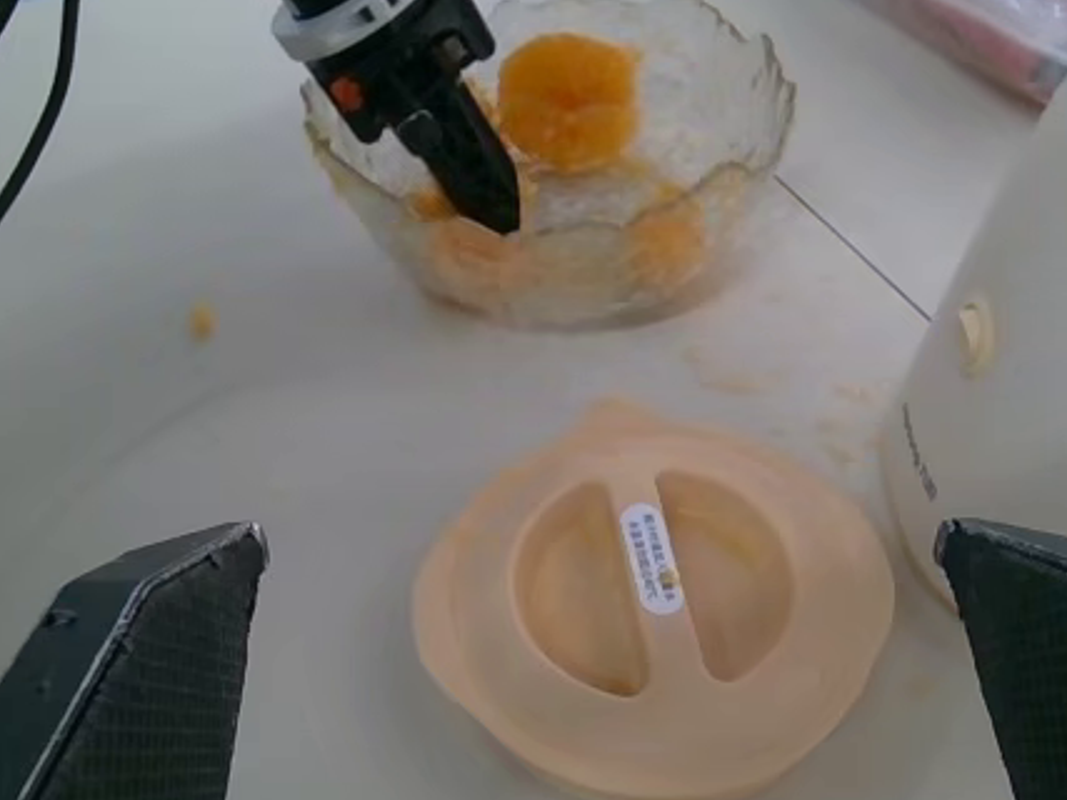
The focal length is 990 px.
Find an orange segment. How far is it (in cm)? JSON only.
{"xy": [570, 113], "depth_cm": 41.5}
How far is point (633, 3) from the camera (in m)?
0.412
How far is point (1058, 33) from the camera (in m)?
0.430
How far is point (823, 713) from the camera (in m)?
0.257
